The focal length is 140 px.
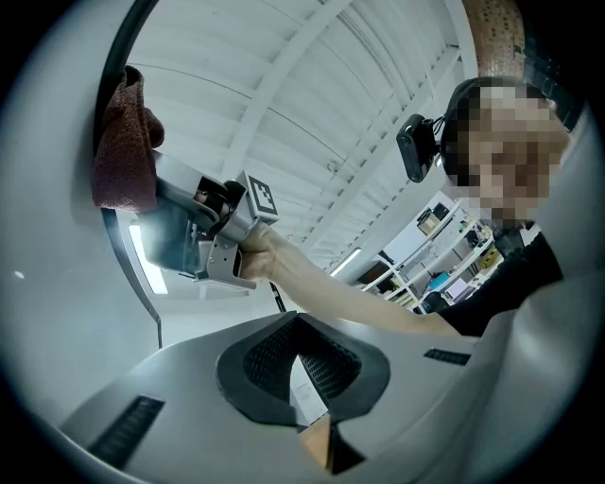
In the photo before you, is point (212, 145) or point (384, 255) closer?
point (212, 145)

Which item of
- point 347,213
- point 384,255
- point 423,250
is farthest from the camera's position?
point 384,255

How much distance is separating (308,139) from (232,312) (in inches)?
109.77

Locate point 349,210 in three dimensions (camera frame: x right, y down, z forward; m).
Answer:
(0.812, -0.483, 2.262)

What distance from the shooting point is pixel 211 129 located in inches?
31.05

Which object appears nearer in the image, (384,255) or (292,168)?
(292,168)

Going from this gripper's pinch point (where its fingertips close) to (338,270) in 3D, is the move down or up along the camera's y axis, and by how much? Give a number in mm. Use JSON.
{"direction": "down", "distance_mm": 632}

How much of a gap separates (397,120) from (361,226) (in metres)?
2.044

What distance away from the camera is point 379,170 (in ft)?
5.992

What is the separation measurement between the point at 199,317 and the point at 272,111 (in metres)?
2.826

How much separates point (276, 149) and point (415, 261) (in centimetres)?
455.3

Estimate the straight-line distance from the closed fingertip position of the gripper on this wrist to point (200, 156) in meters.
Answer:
1.315

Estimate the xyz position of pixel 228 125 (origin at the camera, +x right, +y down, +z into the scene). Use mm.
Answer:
(-529, -844, 818)

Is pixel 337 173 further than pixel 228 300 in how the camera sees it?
No

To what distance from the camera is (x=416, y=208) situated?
307.6cm

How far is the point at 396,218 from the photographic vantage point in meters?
3.083

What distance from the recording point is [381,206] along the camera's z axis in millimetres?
2629

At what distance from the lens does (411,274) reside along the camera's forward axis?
350.7cm

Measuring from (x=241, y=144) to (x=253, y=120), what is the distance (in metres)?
0.207

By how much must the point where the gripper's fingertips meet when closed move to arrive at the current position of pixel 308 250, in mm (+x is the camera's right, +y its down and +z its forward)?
(132, 121, 2230)

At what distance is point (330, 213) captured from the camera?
2.042 metres

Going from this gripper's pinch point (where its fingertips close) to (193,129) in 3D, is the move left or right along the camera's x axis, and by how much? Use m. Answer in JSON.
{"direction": "left", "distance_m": 0.773}

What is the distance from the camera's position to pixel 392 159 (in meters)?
1.743

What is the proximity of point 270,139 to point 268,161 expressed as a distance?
0.194 metres

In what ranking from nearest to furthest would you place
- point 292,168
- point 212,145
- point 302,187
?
point 212,145, point 292,168, point 302,187

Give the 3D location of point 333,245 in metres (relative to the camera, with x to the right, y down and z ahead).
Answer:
(0.702, 0.124, 2.979)

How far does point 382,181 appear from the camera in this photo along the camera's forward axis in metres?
2.052
